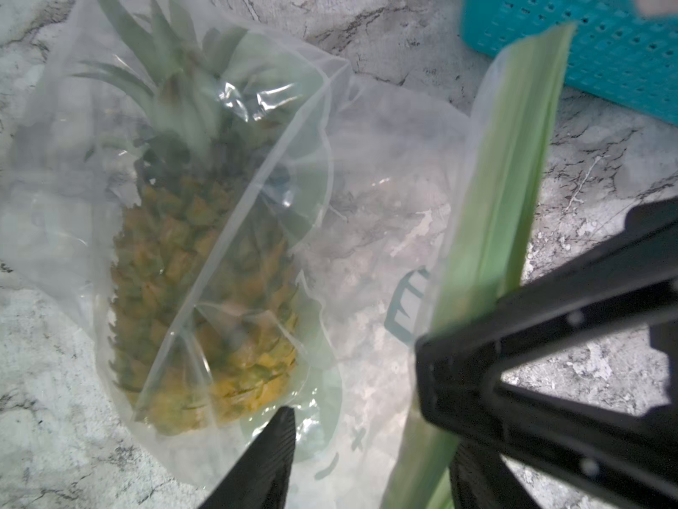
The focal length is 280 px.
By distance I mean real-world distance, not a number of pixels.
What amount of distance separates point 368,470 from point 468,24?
1.077 ft

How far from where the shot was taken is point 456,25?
8.81 inches

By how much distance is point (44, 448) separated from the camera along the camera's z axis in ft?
0.803

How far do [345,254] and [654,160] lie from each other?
0.268 m

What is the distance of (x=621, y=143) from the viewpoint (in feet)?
0.708

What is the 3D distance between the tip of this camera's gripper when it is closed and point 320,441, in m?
0.161

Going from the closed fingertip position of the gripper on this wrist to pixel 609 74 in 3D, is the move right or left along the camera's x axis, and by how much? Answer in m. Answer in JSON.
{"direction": "right", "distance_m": 0.181}

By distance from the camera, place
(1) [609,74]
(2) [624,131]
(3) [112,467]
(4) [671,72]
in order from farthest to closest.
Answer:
(3) [112,467] > (2) [624,131] > (1) [609,74] > (4) [671,72]

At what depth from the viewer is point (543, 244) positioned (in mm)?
219

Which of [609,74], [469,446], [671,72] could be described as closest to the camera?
[469,446]

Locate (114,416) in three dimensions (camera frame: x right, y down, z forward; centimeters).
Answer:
(-17.7, 12.0, 24.1)

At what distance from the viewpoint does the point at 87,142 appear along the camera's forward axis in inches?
9.46

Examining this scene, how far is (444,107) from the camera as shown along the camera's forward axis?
0.222m

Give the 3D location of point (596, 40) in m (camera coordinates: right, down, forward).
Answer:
(0.158, -0.123, 0.162)

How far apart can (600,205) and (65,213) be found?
42.8 centimetres

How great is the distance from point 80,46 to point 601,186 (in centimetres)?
42.7

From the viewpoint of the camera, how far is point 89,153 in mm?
240

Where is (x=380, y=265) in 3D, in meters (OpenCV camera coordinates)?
(0.033, 0.008, 0.222)

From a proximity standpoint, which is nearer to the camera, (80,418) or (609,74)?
(609,74)

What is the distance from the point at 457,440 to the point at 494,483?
0.50 inches

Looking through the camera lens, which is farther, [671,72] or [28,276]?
[28,276]

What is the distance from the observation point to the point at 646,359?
0.211 meters

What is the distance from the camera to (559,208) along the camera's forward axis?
0.219 metres

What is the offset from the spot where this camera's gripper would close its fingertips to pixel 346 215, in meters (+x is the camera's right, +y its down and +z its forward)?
(-0.002, -0.080, 0.127)

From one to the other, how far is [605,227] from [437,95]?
0.566 ft

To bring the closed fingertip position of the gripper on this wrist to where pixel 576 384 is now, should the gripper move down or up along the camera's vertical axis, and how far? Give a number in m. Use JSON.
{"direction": "down", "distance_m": 0.048}

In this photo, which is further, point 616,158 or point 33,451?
point 33,451
